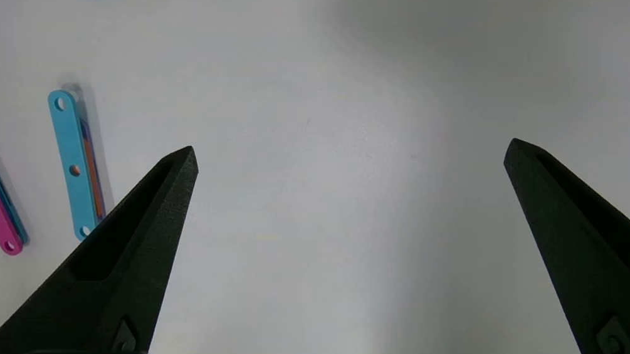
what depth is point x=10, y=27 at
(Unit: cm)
29.3 cm
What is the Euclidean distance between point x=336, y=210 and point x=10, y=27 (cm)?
26.8 cm
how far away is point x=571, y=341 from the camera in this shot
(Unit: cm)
27.5 cm
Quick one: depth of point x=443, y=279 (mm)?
281 mm
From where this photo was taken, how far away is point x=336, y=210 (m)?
0.283 m
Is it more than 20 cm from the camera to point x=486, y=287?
yep
